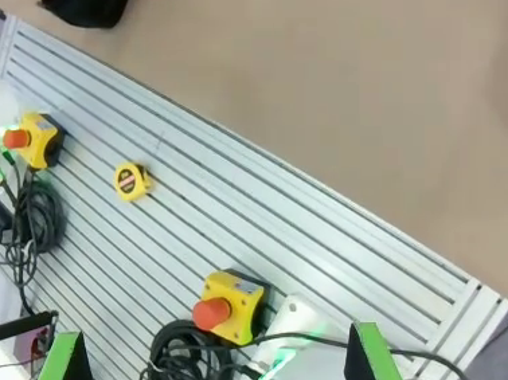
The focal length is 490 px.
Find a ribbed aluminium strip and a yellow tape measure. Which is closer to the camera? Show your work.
Ribbed aluminium strip: at (317, 245), depth ≈ 61.3 cm
Yellow tape measure: at (132, 180), depth ≈ 76.7 cm
Depths: 61.3 < 76.7
Answer: ribbed aluminium strip
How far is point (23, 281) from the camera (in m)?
0.988
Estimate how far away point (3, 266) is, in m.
1.048
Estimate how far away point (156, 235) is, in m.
0.774
